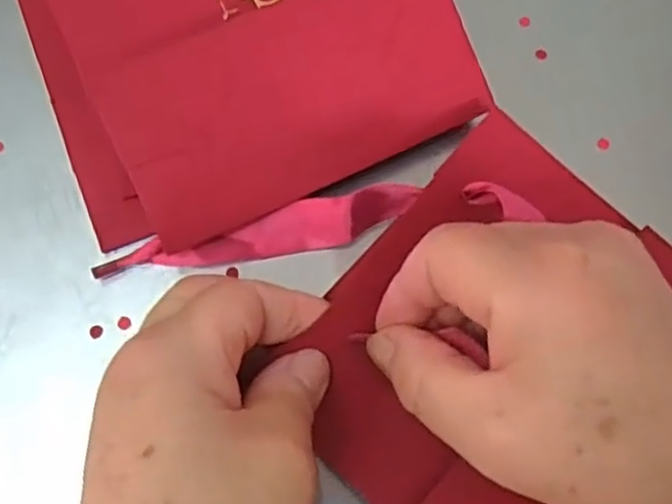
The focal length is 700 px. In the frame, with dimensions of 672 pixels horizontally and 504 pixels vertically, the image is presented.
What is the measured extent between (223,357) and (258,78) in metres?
0.123

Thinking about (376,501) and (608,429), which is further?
(376,501)

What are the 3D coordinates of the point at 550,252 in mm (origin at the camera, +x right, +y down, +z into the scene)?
(56, 0, 184)

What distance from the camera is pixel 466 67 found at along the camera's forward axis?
273 mm

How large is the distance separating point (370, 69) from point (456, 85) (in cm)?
3.4

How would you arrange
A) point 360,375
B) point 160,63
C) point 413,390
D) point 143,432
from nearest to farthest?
1. point 143,432
2. point 413,390
3. point 360,375
4. point 160,63

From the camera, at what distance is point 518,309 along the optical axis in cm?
18.2

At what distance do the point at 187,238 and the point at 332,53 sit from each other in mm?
93

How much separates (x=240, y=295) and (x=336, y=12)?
0.127 metres

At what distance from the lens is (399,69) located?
274mm

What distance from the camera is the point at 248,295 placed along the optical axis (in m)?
0.212

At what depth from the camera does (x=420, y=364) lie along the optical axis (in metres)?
0.208

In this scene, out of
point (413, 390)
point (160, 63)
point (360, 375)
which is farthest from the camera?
point (160, 63)

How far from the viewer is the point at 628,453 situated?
0.581ft

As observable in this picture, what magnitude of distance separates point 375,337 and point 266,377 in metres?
0.037

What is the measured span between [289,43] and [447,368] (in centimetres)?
14.3

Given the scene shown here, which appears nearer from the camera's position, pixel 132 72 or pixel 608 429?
pixel 608 429

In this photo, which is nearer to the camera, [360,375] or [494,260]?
[494,260]

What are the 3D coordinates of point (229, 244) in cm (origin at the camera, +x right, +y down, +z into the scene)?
(-4.2, -0.3, 26.9)

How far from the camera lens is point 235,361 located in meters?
0.199

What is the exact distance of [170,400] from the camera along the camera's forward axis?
17.9 centimetres

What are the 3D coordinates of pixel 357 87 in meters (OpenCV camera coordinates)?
(0.008, -0.066, 0.274)

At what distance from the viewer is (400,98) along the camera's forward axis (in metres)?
0.276
